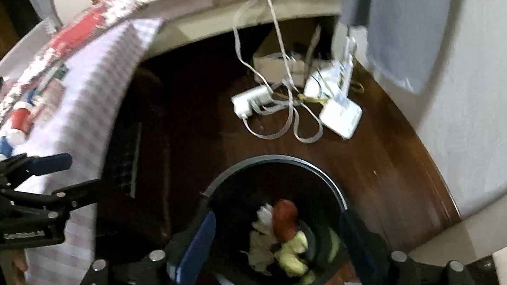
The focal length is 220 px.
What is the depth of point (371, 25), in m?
0.359
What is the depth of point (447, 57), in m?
0.355
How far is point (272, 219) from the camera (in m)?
0.489
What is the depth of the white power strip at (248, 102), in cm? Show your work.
True size ≈ 13.6 cm
Edge pixels: (233, 109), (270, 94)
Size in the image = √((270 − 233)² + (109 − 94)²) = 40 px
Distance = focal length × true size / size in the image = 220 × 13.6 / 40 = 74.8 cm
